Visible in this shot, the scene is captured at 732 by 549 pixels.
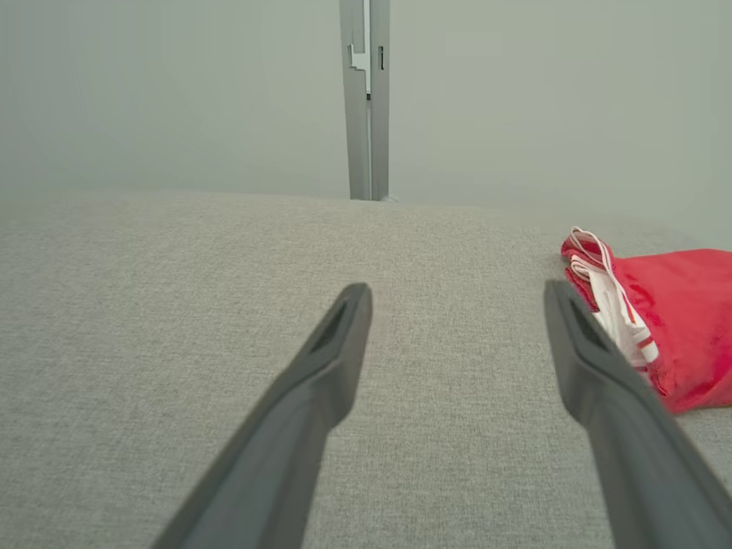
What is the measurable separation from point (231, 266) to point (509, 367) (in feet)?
0.751

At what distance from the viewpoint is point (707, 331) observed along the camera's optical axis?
24.5 centimetres

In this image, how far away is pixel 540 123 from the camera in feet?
2.339

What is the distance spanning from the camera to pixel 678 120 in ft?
2.176

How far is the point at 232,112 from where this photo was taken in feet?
2.570

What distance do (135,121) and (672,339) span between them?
874mm

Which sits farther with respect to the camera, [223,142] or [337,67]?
[223,142]

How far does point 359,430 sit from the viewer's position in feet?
0.775

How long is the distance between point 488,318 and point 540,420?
0.282ft

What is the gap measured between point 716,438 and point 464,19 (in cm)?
66.5

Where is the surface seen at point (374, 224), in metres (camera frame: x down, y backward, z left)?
(-0.050, -0.437, -0.009)

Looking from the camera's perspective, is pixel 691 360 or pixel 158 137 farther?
pixel 158 137

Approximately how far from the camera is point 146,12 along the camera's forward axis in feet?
2.362

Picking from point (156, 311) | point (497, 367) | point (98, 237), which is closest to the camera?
point (497, 367)

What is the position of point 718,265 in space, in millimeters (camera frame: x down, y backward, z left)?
(-7, -309, -283)

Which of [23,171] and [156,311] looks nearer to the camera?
[156,311]

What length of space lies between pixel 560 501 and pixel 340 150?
695mm

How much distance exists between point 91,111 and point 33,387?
27.87 inches

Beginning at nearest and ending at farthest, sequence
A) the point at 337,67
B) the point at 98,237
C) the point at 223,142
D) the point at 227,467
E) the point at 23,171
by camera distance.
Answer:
the point at 227,467 → the point at 98,237 → the point at 337,67 → the point at 223,142 → the point at 23,171

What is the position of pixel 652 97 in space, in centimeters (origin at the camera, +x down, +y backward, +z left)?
(-30.0, -65.4, -47.9)

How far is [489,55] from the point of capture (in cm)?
67.5

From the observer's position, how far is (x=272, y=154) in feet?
2.666

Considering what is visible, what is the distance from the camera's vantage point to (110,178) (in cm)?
87.9
